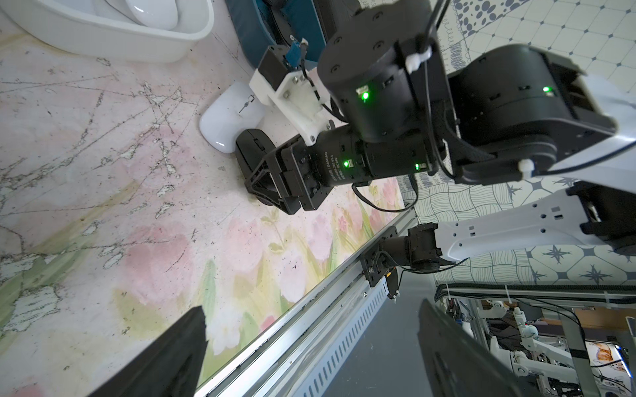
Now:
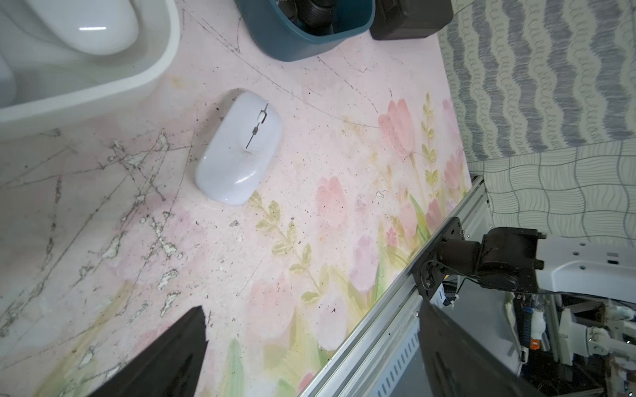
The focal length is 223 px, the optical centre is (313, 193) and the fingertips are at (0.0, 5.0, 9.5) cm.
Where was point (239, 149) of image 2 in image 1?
[234, 112]
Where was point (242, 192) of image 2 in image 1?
[231, 145]
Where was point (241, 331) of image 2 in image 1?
[217, 255]
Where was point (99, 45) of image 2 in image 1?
[150, 22]
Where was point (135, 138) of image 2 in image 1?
[160, 86]
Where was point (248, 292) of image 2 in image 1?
[227, 225]
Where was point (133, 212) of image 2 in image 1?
[149, 133]
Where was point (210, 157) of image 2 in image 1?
[211, 113]
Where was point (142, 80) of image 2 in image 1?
[187, 37]
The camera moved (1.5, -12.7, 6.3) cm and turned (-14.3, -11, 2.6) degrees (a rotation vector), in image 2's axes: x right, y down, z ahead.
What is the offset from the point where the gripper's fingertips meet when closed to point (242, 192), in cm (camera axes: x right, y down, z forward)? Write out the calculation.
In image 1: (231, 145)
Lens distortion: small
Without the rotation = (231, 145) rotated by (14.3, 11, -2.6) degrees = (269, 89)
Shift in y = 89 - 192 = -103 px
Pixels from centre = 89 - 193 = -104 px
Depth = (focal length * move down - pixels from centre * move ahead) / shift = (223 * (-12.7) - (-104) * 6.3) / (-103) = (-2832.1 - (-655.2)) / (-103) = -2176.9 / (-103) = 21.1 cm
Right of the camera = (x - centre x) * depth / focal length = (242 - 313) * 21.1 / 223 = -6.7 cm
Down from the camera = (y - centre y) * depth / focal length = (192 - 193) * 21.1 / 223 = -0.1 cm
Offset = (right, down, depth) - fingertips = (-6.7, -0.1, 21.1) - (0.0, 5.0, 9.5) = (-6.7, -5.1, 11.6) cm
Between the fingers? no
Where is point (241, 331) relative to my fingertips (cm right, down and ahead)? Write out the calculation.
In image 1: (217, 255)
Lens distortion: small
Without the rotation = (217, 255) rotated by (14.3, 11, -2.6) degrees = (268, 199)
Shift in y = 199 - 331 = -132 px
Pixels from centre = 199 - 193 = 6 px
Depth = (focal length * move down - pixels from centre * move ahead) / shift = (223 * (-12.7) - 6 * 6.3) / (-132) = (-2832.1 - 37.8) / (-132) = -2869.9 / (-132) = 21.7 cm
Right of the camera ≈ -7.0 cm
Down from the camera ≈ 12.6 cm
Offset = (right, down, depth) - fingertips = (-7.0, 12.6, 21.7) - (0.0, 5.0, 9.5) = (-7.0, 7.6, 12.2) cm
Between the fingers? no
